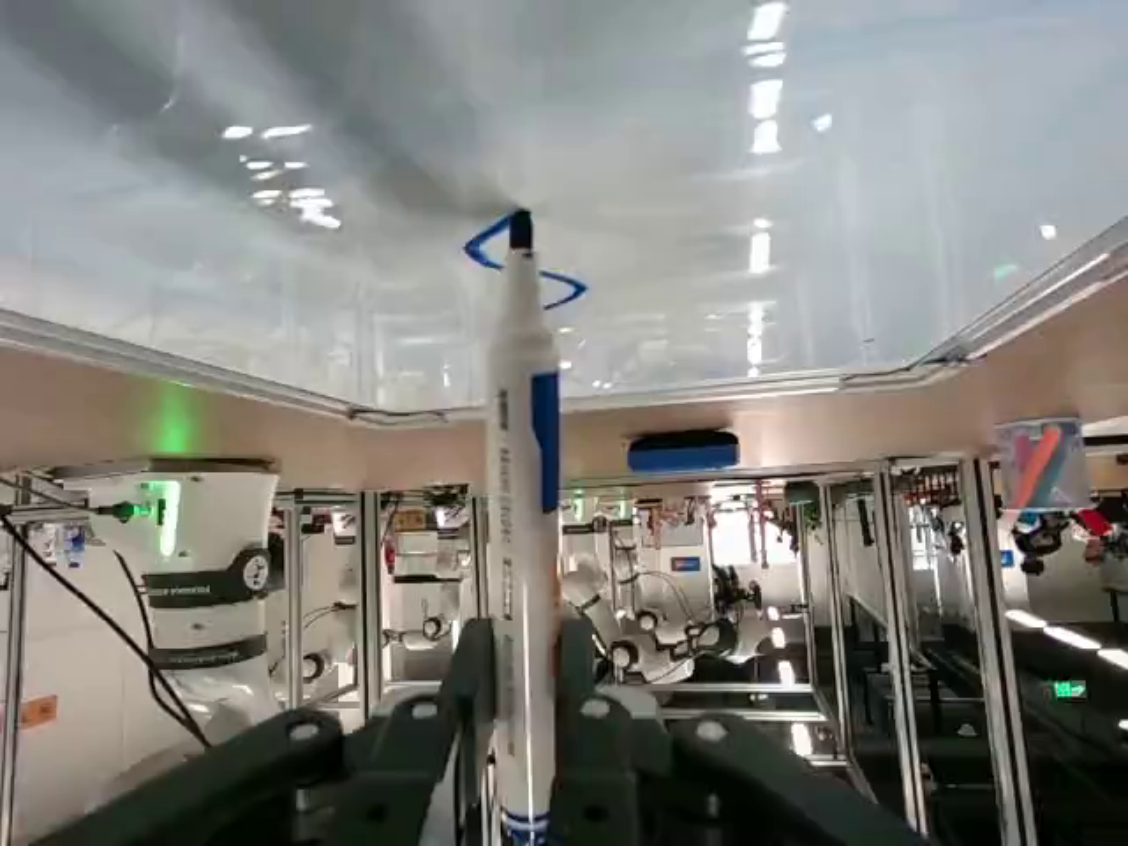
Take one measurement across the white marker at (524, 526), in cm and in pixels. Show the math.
True size ~ 1.3 cm
Endpoints: (491, 526), (558, 527)
Size in the image = sqrt((558 - 491)**2 + (527 - 526)**2) = 67 px
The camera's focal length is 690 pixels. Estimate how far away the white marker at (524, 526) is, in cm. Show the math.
Distance = focal length * true size / size in the image = 690 * 1.3 / 67 = 13.4 cm
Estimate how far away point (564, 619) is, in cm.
14.4
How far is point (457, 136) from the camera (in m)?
0.10
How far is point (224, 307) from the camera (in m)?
0.18
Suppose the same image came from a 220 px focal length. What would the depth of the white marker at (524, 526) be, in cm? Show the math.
Distance = focal length * true size / size in the image = 220 * 1.3 / 67 = 4.3 cm
